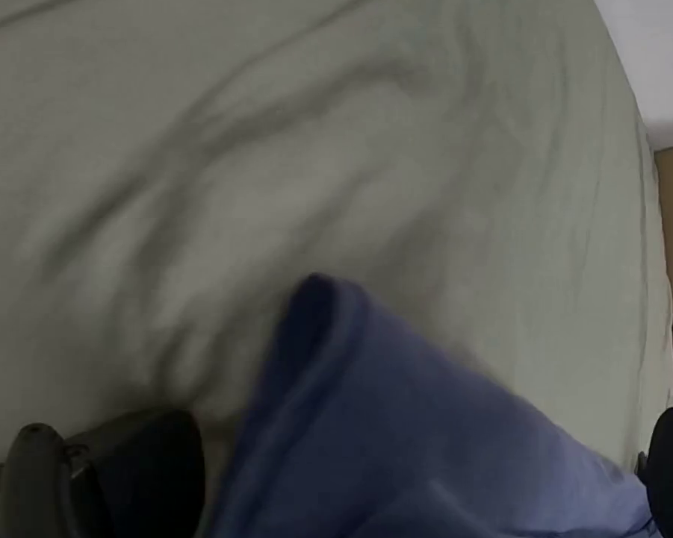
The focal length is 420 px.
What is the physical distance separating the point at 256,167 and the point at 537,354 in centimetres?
17.6

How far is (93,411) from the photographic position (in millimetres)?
79

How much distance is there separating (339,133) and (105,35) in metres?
0.075

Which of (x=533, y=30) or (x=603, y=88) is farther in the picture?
(x=603, y=88)

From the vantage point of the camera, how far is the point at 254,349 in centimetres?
10.6

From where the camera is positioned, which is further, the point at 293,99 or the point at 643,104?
the point at 643,104

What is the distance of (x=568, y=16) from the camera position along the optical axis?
1.379 feet

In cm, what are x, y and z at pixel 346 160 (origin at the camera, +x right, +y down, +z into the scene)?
(0.3, -3.4, 13.0)

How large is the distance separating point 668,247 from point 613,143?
0.614m

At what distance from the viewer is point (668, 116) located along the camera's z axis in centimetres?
91.5

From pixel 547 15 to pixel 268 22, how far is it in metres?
0.366

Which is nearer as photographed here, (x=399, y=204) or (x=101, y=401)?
(x=101, y=401)

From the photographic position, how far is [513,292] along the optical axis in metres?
0.195

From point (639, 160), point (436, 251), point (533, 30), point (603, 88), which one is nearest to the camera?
point (436, 251)

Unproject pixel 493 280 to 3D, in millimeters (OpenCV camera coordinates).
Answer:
(70, 6, 183)

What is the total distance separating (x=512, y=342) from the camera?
18.9cm

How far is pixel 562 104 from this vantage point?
1.009ft

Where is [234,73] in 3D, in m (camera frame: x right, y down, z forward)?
(-0.029, -0.051, 0.105)

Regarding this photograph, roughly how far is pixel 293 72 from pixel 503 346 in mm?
145

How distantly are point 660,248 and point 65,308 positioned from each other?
3.246 ft

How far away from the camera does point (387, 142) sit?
0.143 meters

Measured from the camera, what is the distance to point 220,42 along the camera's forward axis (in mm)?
101

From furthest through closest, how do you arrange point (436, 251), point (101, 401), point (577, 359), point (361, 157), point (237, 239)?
point (577, 359) > point (436, 251) > point (361, 157) > point (237, 239) > point (101, 401)
